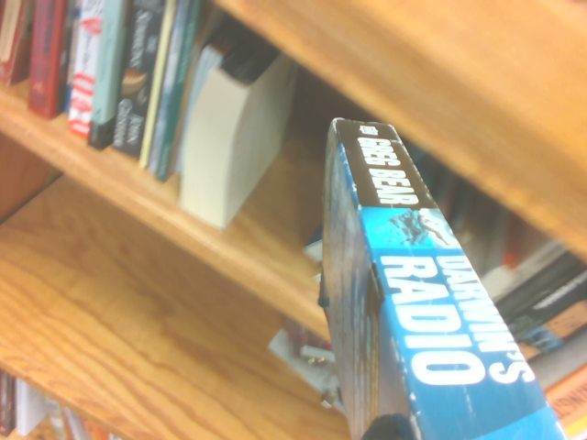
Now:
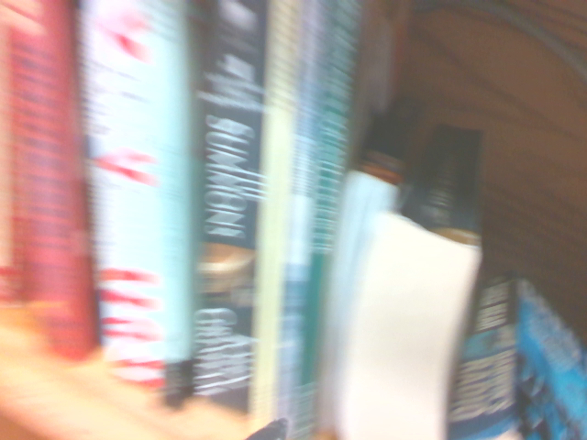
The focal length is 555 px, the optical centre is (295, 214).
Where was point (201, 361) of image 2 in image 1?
[117, 128]
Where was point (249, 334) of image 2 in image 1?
[143, 116]
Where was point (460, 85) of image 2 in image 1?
out of view
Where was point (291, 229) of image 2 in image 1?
[167, 68]
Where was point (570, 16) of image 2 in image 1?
out of view
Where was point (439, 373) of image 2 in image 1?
[224, 144]
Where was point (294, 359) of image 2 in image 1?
[163, 133]
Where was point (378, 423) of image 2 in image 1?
[197, 164]
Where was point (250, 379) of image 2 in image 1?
[140, 140]
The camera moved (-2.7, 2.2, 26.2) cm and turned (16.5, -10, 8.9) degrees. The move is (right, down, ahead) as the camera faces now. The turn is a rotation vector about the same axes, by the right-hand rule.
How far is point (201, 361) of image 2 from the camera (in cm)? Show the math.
Same point in image 1: (117, 128)
Lens distortion: small
With the camera's turn undone = (117, 128) rotated by (-16.5, 10, -8.9) degrees = (221, 309)
Disparity in y = 309 - 361 = -52 px
Pixels from centre = 309 - 214 = 95 px
Depth = (focal length * move down - pixels from centre * move ahead) / disparity = (555 * 2.2 - 95 * 26.2) / (-52) = (1221 - 2489) / (-52) = -1268 / (-52) = 24.4 cm
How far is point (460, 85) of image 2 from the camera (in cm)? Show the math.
Same point in image 1: out of view, so can't triangulate
Estimated depth: about 45.8 cm
